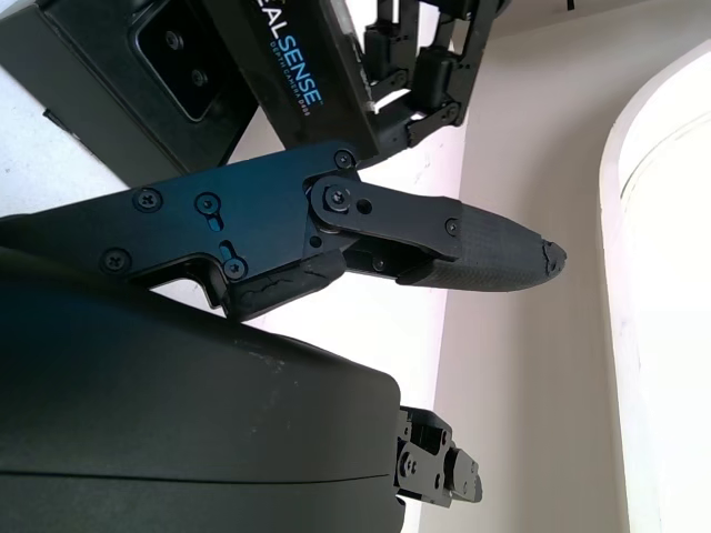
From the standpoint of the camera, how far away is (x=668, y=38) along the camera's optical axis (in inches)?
40.25

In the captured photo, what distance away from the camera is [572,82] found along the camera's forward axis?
1060mm

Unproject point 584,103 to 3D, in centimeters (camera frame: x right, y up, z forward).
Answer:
(51.7, 38.5, 101.8)

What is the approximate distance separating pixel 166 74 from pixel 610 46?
1222mm

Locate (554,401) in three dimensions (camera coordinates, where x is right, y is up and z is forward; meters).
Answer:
(0.314, -0.221, 0.717)

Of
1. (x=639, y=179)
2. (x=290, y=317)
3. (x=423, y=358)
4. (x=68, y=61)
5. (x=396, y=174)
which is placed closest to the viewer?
(x=68, y=61)

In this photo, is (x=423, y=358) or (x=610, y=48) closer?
(x=423, y=358)

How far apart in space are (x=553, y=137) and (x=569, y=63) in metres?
0.24

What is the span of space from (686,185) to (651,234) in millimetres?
137

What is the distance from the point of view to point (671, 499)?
63.7 cm

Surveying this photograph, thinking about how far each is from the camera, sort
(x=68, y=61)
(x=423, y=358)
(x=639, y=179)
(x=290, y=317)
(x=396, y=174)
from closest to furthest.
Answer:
(x=68, y=61), (x=290, y=317), (x=396, y=174), (x=423, y=358), (x=639, y=179)

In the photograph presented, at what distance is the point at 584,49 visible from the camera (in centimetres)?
109.3

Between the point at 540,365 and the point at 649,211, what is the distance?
412mm

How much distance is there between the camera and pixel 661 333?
750mm

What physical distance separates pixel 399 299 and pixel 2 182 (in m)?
0.47

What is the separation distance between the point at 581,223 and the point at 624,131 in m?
0.18

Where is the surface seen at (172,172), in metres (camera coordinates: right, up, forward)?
(-0.084, 0.042, 0.191)

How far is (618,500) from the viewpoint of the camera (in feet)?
2.05

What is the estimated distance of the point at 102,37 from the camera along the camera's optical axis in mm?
155

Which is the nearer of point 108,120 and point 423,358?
point 108,120

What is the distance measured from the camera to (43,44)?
14.8 cm

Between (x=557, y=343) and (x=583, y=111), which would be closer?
(x=557, y=343)

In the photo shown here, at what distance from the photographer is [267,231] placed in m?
0.08
